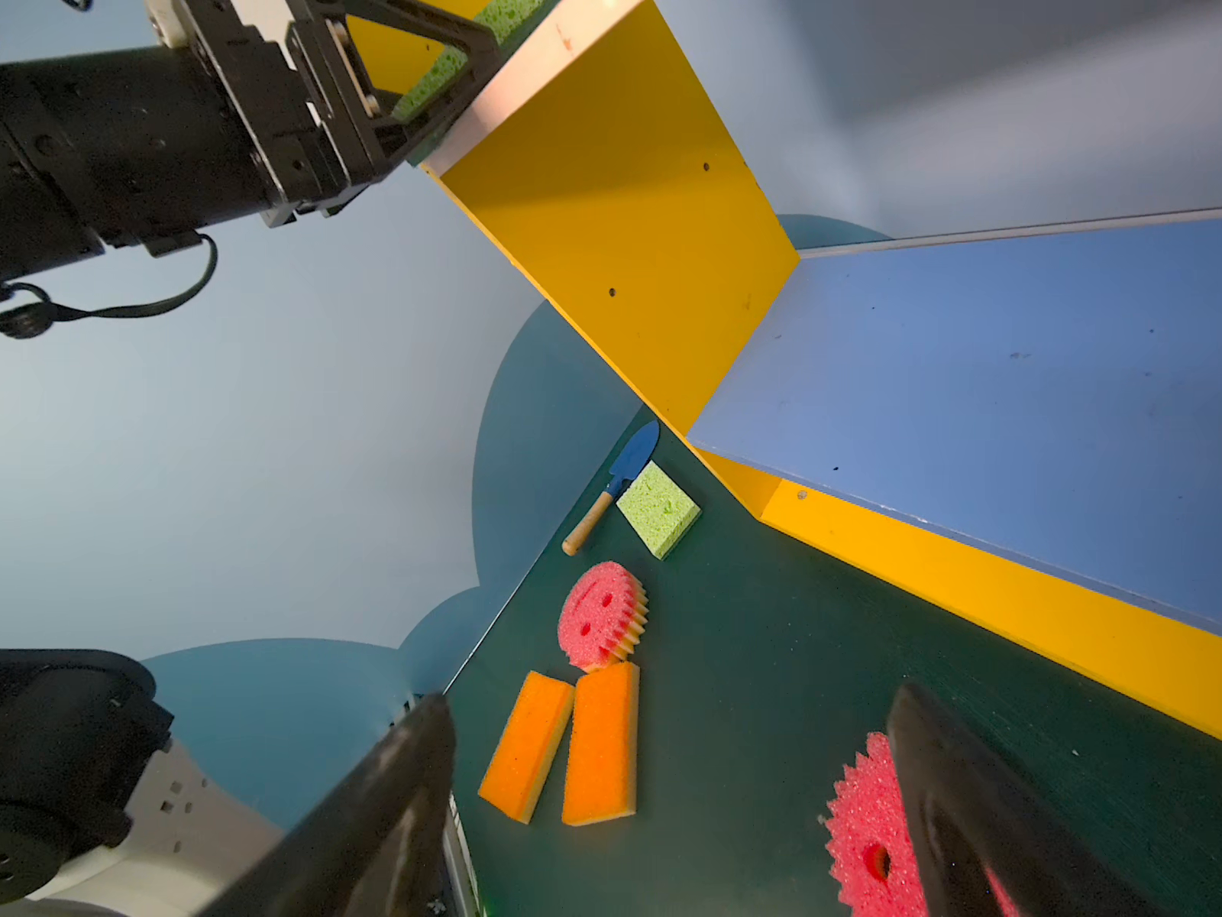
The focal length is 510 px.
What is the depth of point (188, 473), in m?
0.574
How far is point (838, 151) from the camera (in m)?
0.506
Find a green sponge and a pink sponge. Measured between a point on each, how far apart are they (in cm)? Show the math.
Green sponge: pixel (658, 510), depth ≈ 61.0 cm
Pink sponge: pixel (602, 622), depth ≈ 53.8 cm
Offset in the image plane ≈ 11.4 cm
Depth offset = 61.0 − 53.8 = 7.2 cm
Distance = √(offset in the image plane² + depth offset²) = √(11.4² + 7.2²) = 13.5 cm
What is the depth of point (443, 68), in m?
0.233
